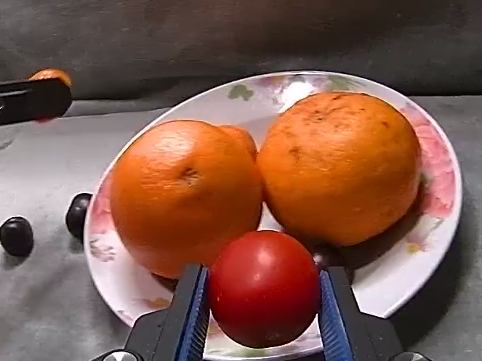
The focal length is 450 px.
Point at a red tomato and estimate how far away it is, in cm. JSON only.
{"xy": [265, 278], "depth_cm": 10.9}
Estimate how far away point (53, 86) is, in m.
0.19
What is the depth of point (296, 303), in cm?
10.9
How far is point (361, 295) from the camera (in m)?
0.16
